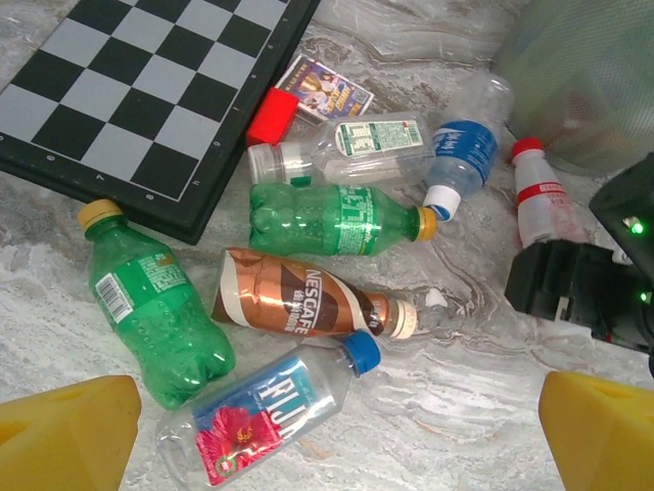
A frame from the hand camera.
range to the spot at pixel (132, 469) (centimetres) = 28.4
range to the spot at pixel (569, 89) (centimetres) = 38.1
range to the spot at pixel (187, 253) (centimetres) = 34.2
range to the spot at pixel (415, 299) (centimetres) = 37.1
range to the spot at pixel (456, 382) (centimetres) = 35.4
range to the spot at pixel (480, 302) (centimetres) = 38.5
